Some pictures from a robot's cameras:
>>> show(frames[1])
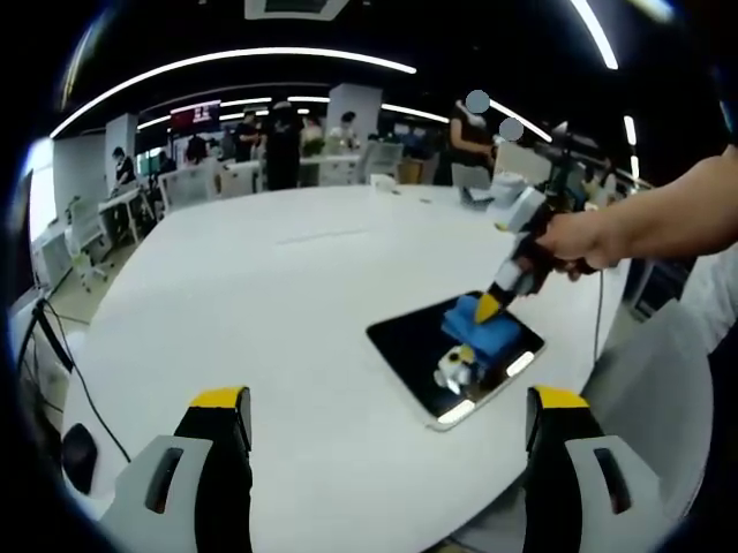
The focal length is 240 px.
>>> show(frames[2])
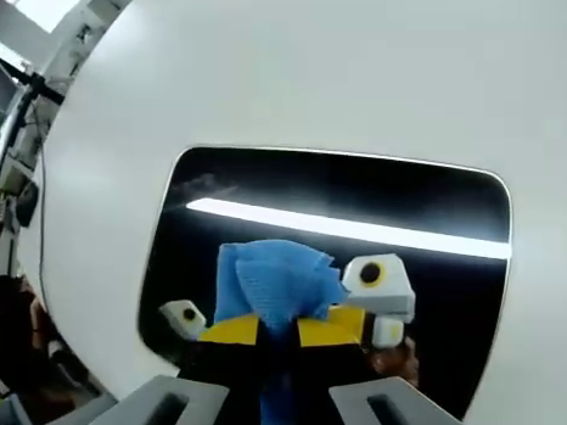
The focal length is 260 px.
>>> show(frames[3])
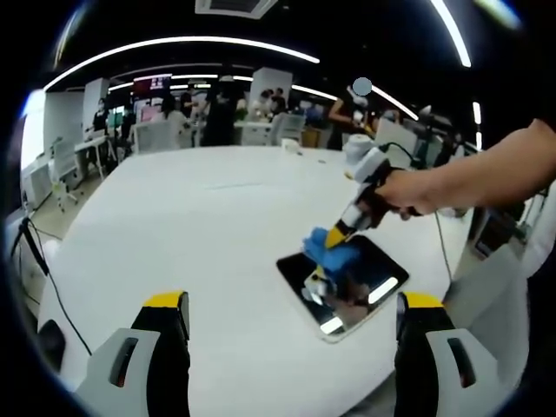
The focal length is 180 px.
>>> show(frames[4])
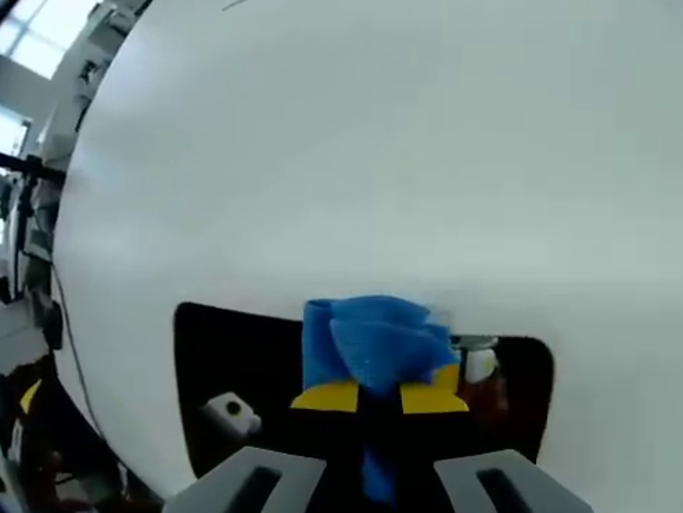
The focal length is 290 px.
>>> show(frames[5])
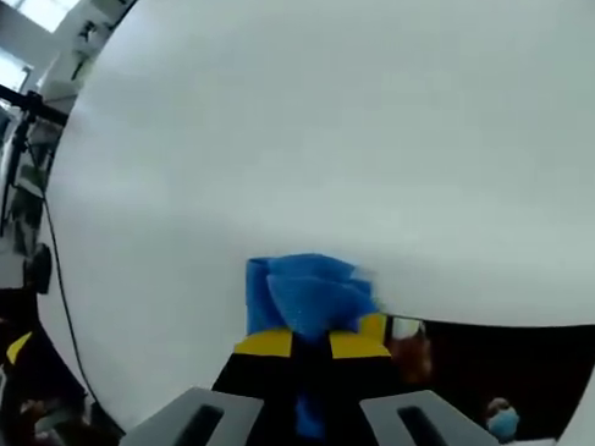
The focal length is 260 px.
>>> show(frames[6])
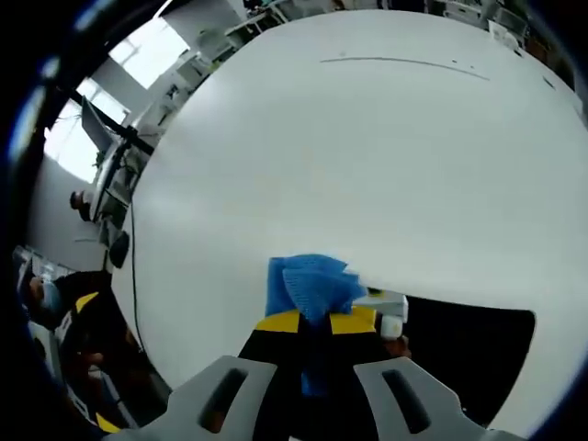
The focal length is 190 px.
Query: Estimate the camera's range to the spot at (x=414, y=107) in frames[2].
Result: About 5.5 in.
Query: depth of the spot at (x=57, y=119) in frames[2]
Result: 15.1 in.
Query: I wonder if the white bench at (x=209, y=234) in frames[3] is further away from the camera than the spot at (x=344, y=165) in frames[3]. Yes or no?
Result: No
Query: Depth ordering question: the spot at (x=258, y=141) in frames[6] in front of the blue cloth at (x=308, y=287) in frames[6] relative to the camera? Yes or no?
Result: No
